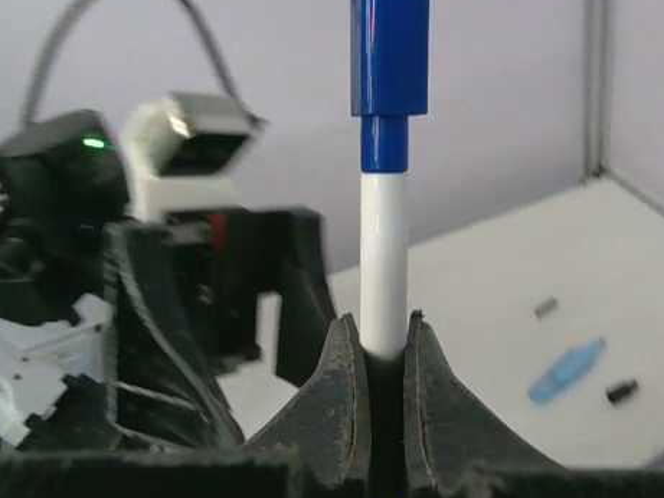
Prompt: Which is closer: the spot at pixel x=196, y=445, the spot at pixel x=395, y=405?
Response: Looks like the spot at pixel x=395, y=405.

Prompt: In the actual world, the spot at pixel x=54, y=386 is how far from the spot at pixel x=183, y=331? Give it in centimeters.
Response: Around 34.8cm.

Prompt: Let me know the depth of the spot at pixel x=225, y=343. Give it in centimeters.
Response: It's 34.9cm away.

Prompt: So how far away from us is the spot at pixel x=183, y=331 in this picture? Give it in centimeters.
Response: 28.6cm, roughly.

Prompt: The spot at pixel x=167, y=300 vs the spot at pixel x=54, y=386, which is nearer the lens?
Response: The spot at pixel x=167, y=300 is the nearer one.

Prompt: Straight-line distance, the spot at pixel x=401, y=402 to the spot at pixel x=167, y=300? Give it in centimeters.
Response: 21.3cm or so.

Prompt: depth from camera for the spot at pixel x=401, y=402
Give it in centimeters.
Response: Somewhere near 9.4cm.

